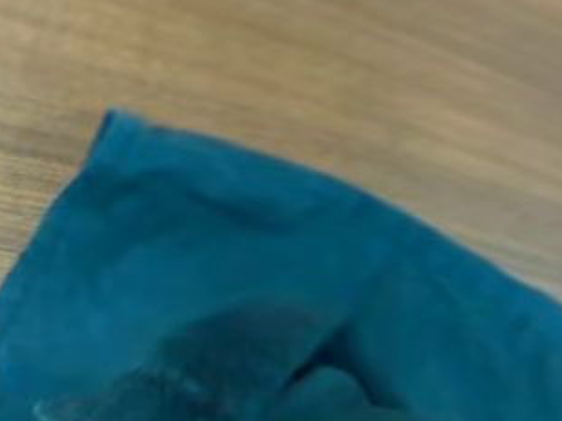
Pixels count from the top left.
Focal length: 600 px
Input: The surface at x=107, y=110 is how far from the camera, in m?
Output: Approximately 0.259 m.
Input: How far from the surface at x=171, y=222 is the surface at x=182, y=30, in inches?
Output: I'd say 4.1 in.
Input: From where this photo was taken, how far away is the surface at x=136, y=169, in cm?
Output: About 25.3 cm from the camera.
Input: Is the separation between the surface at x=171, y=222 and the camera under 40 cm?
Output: yes
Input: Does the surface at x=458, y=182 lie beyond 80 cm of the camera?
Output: no
